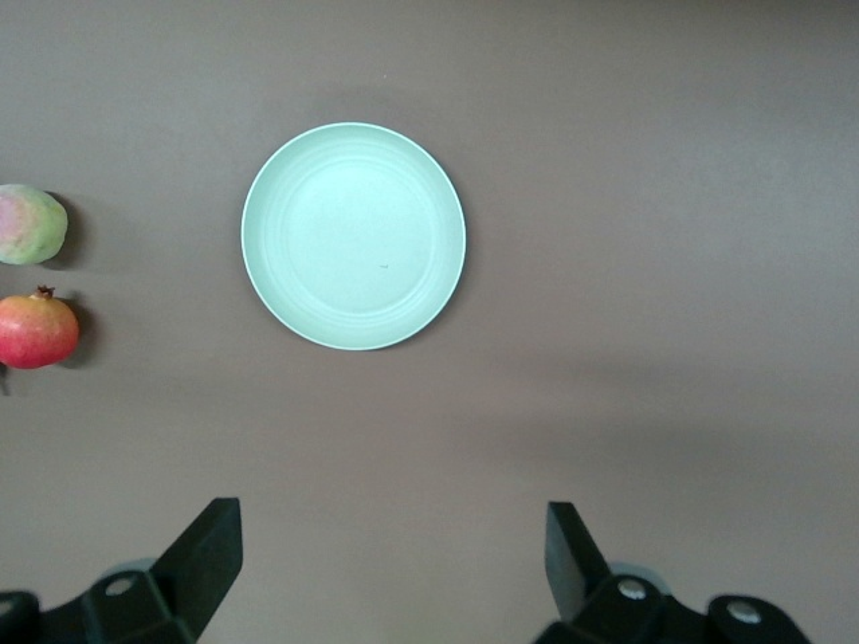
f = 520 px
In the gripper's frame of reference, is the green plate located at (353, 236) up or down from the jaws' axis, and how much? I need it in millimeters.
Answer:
Up: 106 millimeters.
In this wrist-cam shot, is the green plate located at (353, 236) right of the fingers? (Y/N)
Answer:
N
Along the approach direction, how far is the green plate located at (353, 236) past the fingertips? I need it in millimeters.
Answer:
Approximately 396 millimeters.
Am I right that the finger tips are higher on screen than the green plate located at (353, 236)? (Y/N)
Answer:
N.
